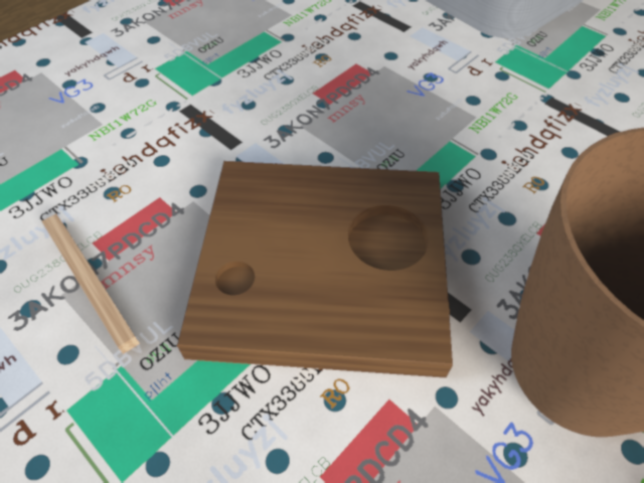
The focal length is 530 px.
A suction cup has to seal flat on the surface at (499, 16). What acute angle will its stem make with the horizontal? 0 degrees
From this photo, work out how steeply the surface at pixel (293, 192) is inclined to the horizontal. 0 degrees
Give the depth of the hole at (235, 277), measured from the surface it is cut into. 0.5 cm
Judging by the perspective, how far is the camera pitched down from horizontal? 55 degrees
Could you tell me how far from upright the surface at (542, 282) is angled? 6 degrees
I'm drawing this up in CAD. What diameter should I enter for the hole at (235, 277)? 1.9 cm
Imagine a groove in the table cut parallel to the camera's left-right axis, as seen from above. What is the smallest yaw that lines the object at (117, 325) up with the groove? 52 degrees
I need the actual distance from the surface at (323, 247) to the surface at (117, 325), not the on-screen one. 10.5 cm
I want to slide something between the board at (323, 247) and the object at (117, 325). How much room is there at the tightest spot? 2.3 cm
